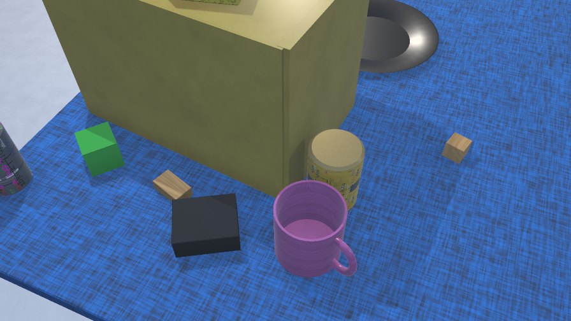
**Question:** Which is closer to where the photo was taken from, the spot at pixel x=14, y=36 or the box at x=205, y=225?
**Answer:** box at x=205, y=225

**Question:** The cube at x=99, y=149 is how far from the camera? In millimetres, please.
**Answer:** 720

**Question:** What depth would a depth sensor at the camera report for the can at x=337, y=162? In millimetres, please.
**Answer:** 627

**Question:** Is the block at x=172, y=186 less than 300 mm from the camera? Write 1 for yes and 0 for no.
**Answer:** 0

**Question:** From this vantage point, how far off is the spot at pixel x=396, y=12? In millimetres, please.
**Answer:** 1016

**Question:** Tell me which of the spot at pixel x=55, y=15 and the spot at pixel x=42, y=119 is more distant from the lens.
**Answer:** spot at pixel x=42, y=119

